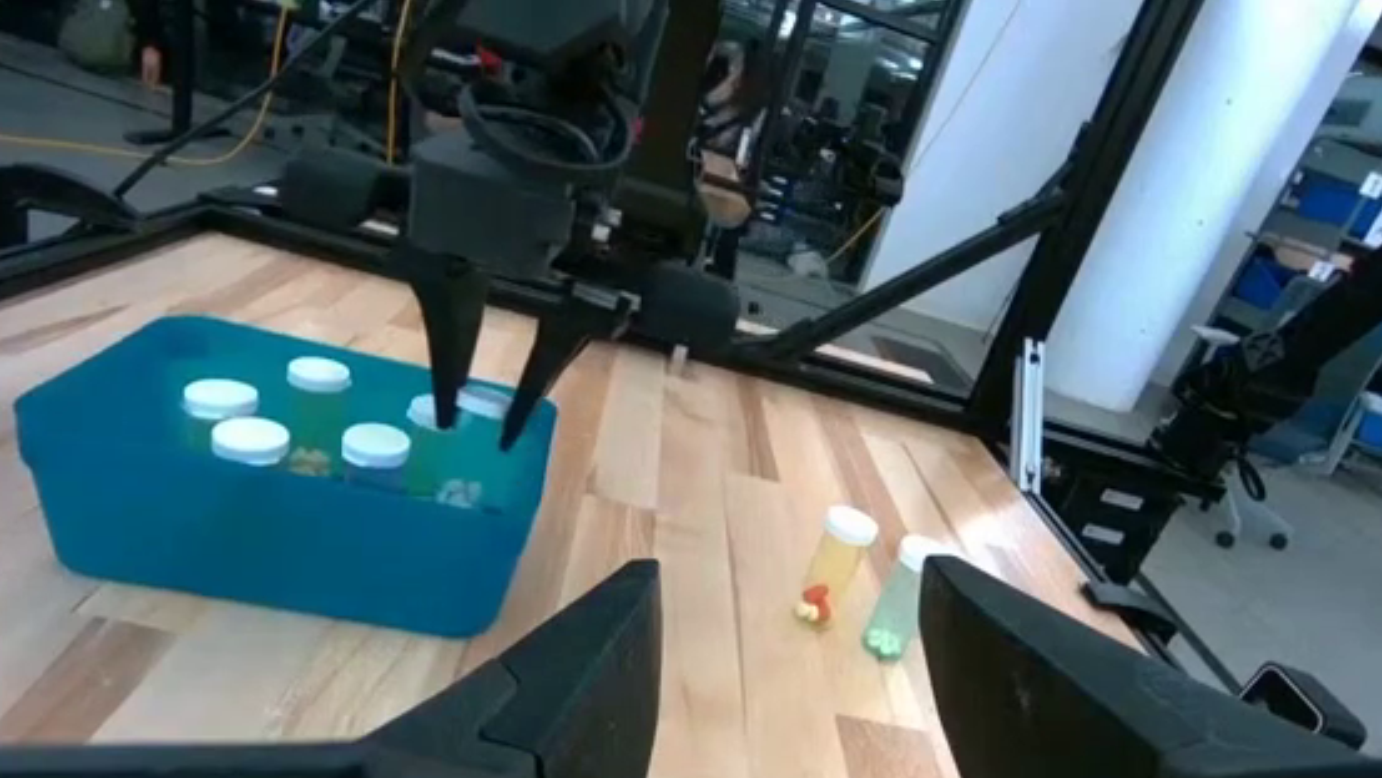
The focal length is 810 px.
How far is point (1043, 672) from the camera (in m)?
0.074
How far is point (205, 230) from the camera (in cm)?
68.8
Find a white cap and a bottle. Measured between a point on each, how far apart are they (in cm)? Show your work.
White cap: pixel (248, 437), depth: about 31.4 cm
Bottle: pixel (851, 524), depth: about 41.1 cm
Offset in the image plane: about 25.5 cm
Depth offset = 41.1 - 31.4 = 9.7 cm
Straight-line distance = sqrt(offset in the image plane^2 + depth offset^2) = sqrt(25.5^2 + 9.7^2) = 27.3 cm
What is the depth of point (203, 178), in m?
3.588
